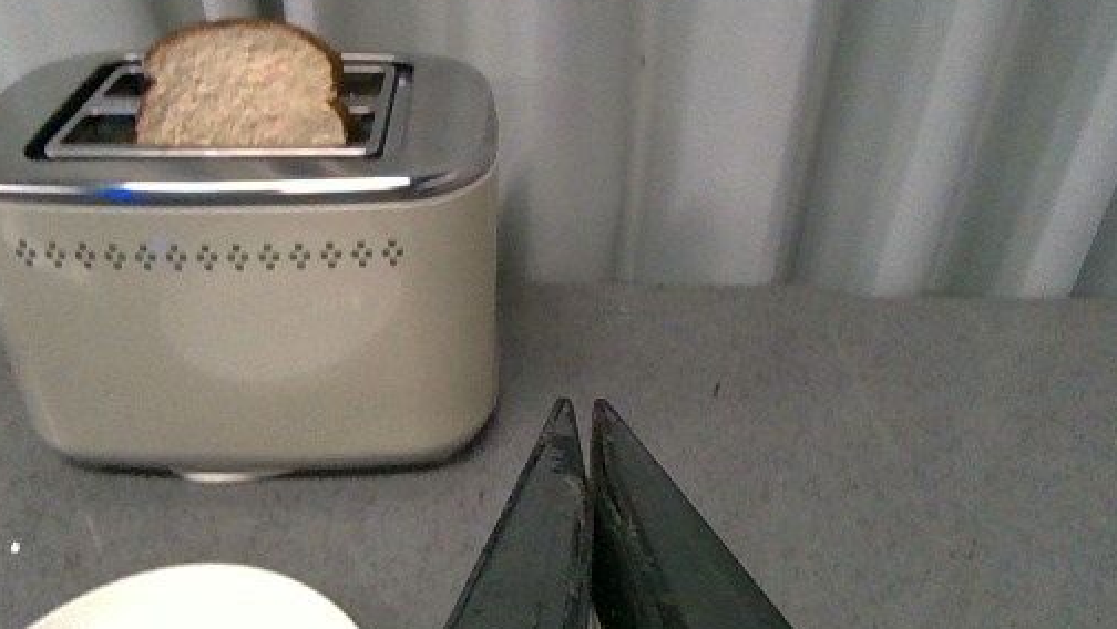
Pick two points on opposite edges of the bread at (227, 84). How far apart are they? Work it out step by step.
Actual span ≈ 8.8 cm
Opposite edges: (149, 84), (340, 84)
Span in pixels = 340 − 149 = 191 px
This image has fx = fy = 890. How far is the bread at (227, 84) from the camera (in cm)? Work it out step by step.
Depth = focal length × actual span / span in pixels = 890 × 8.8 / 191 = 41.0 cm
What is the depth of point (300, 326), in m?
0.399
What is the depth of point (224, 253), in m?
0.377
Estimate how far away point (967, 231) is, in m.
0.609
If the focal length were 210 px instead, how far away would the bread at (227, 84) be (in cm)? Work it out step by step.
Depth = focal length × actual span / span in pixels = 210 × 8.8 / 191 = 9.7 cm
